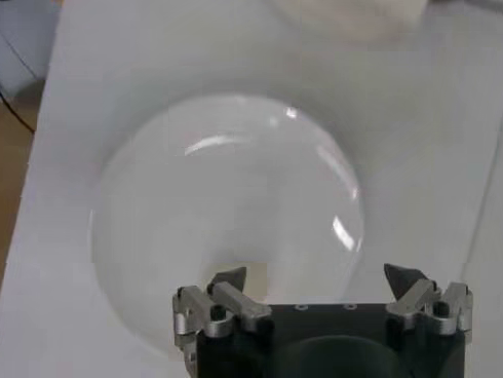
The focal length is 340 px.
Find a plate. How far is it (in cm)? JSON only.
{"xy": [228, 194], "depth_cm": 39.7}
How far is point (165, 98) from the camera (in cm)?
37.0
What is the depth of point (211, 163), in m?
0.386
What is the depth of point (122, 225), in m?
0.362
